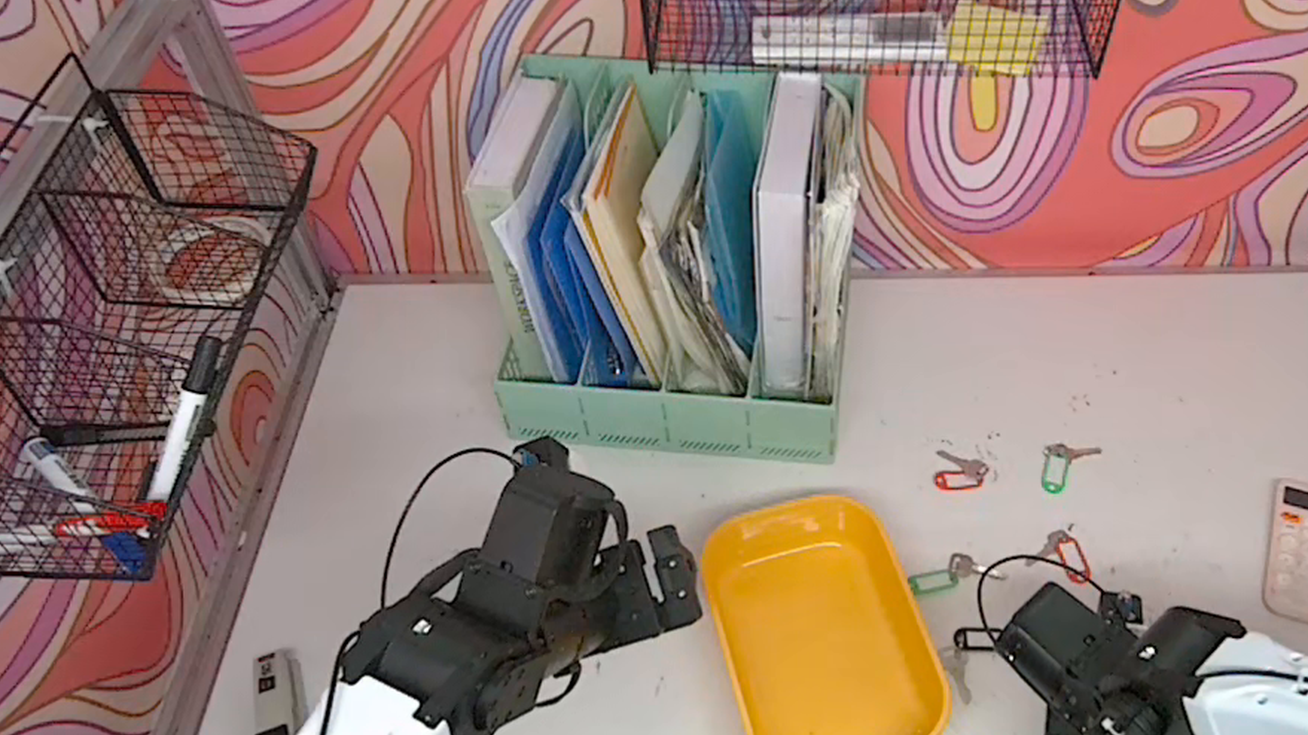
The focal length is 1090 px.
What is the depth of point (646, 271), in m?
0.972
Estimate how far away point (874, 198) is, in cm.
119.7
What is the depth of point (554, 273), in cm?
97.1
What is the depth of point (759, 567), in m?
0.993
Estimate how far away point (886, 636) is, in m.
0.944
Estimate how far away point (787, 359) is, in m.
1.067
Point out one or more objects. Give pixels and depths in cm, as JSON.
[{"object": "green file organizer rack", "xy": [531, 405], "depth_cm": 104.7}, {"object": "documents and folders", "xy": [648, 240], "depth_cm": 94.6}]
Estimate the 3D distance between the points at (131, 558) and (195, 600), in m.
0.376
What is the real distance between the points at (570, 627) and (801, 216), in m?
0.430
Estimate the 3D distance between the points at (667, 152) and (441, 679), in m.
0.564
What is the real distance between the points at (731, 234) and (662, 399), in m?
0.167
